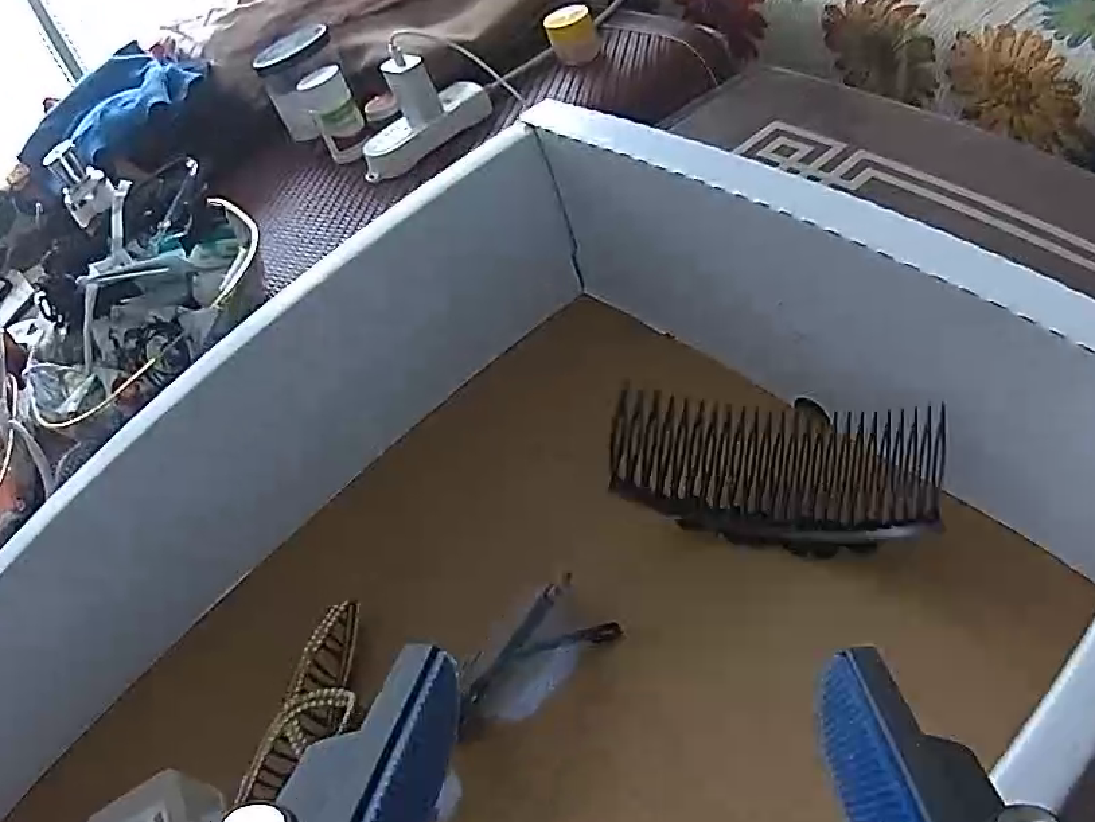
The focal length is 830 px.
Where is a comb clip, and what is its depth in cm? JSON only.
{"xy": [782, 471], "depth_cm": 31.6}
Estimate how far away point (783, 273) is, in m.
0.29
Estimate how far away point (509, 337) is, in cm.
40.1
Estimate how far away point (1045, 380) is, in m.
0.22
